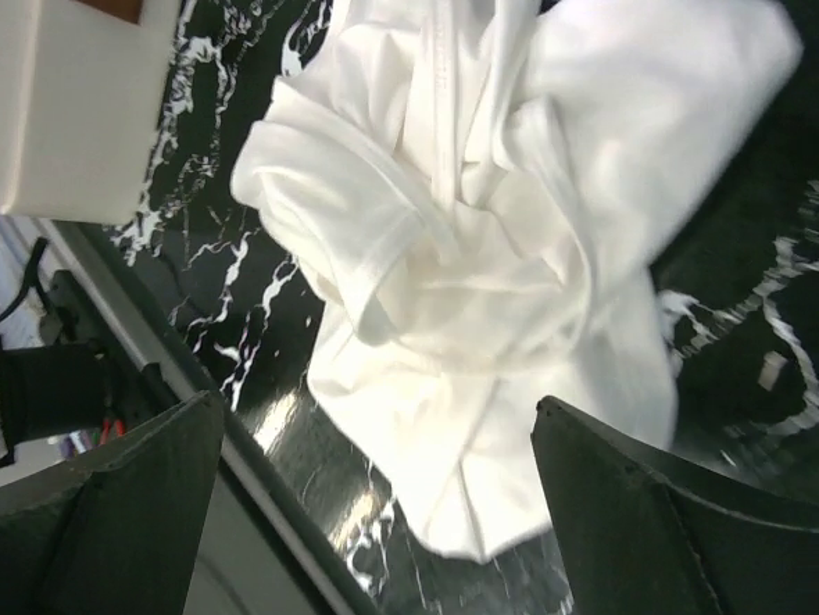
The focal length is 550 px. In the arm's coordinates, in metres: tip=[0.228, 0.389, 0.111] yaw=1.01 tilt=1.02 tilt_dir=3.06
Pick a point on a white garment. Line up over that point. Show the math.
White garment: pixel (475, 174)
Spot straight below the gripper: (487, 387)
Offset right in the image ≈ 0.004 m
Offset up in the image ≈ 0.076 m
Image right, in the arm's axes = (cos(yaw), sin(yaw)) = (cos(1.01), sin(1.01)) = (0.532, 0.847)
Image up, in the arm's axes = (-sin(yaw), cos(yaw)) = (-0.847, 0.532)
Move = offset right * image right + offset up * image up = 0.004 * (0.532, 0.847) + 0.076 * (-0.847, 0.532) = (-0.062, 0.044) m
Target = tip + move = (0.228, 0.389) + (-0.062, 0.044) = (0.166, 0.433) m
Length of the move = sqrt((-0.062)^2 + 0.044^2) = 0.076 m
Lined up before moving (within 0.02 m)? 0.076 >= 0.02, so no
